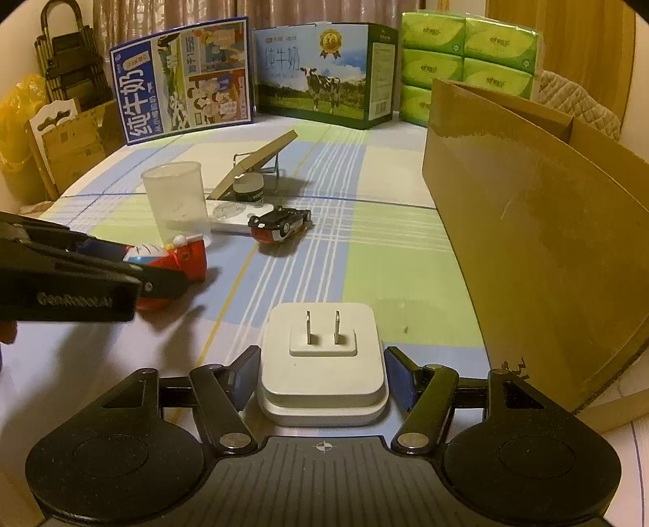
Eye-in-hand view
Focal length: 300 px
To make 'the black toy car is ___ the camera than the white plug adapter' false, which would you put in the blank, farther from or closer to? closer to
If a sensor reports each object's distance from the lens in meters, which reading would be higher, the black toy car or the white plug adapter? the black toy car
